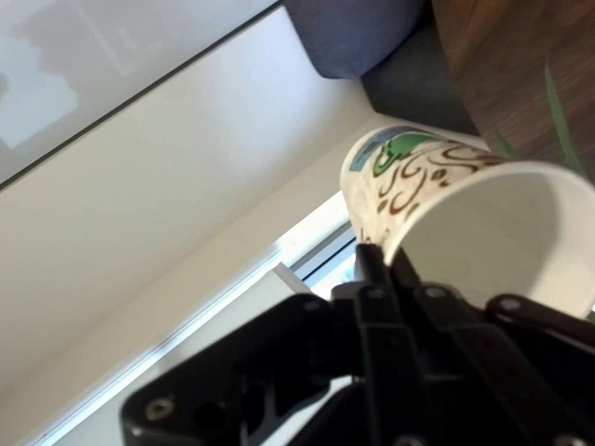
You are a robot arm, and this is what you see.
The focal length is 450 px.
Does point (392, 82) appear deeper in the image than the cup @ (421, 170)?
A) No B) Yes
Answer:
B)
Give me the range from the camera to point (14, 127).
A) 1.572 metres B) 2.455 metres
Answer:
A)
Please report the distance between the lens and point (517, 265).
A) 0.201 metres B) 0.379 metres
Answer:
A)
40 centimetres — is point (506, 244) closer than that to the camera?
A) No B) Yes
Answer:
B)
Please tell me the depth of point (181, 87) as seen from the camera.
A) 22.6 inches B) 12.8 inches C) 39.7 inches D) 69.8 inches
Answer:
D)
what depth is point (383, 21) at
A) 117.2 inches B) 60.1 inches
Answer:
B)
